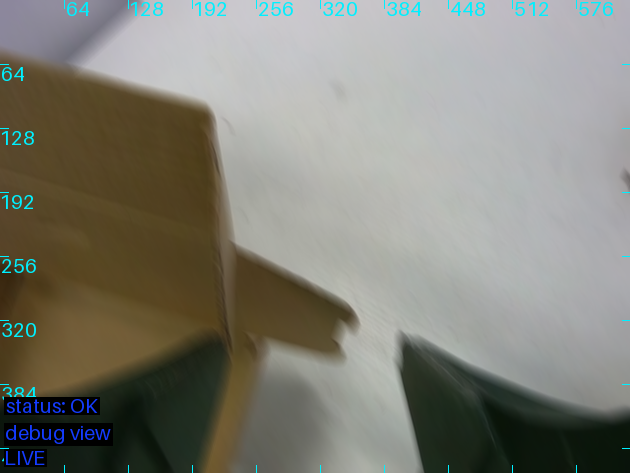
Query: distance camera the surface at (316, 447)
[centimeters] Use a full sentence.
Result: The surface at (316, 447) lies at roughly 25 cm from the camera.
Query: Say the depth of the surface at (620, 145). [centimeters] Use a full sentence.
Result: The estimated depth of the surface at (620, 145) from the camera is 29 cm.
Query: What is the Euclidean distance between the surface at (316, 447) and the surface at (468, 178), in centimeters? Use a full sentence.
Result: The surface at (316, 447) and the surface at (468, 178) are 23 cm apart.
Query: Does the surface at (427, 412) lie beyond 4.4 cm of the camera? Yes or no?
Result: yes
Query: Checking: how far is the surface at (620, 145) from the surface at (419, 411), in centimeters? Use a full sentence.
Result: The estimated distance from the surface at (419, 411) to the surface at (620, 145) is 29 cm.
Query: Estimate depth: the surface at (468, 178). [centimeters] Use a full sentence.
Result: The surface at (468, 178) appears at a camera distance of 32 cm.
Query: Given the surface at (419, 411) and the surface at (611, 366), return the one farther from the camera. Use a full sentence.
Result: As for the surface at (419, 411) and the surface at (611, 366), the farther away is the surface at (611, 366).
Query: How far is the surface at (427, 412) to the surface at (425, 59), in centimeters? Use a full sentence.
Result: The vector from the surface at (427, 412) to the surface at (425, 59) has a length of 38 cm.
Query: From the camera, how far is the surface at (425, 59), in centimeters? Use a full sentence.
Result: The distance between the lens and the surface at (425, 59) is 40 cm.
